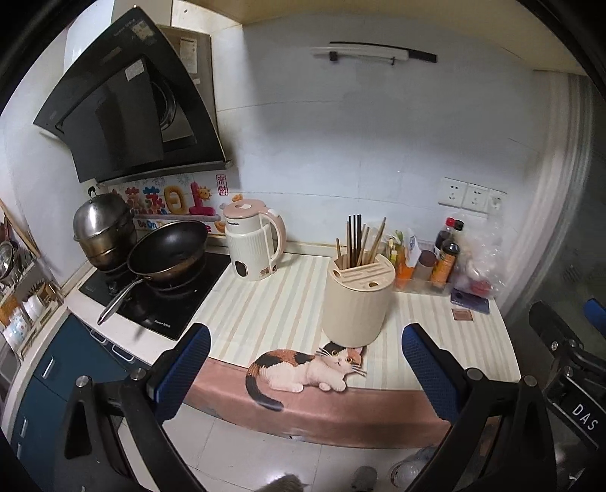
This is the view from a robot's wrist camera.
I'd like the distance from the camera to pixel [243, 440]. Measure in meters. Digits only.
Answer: 0.877
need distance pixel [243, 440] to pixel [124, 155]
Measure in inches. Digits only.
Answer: 53.2
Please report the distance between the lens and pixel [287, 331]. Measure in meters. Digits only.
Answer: 0.586
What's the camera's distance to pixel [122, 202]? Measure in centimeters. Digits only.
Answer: 72.2
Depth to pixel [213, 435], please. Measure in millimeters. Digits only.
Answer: 880
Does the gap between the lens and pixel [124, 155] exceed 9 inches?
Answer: yes
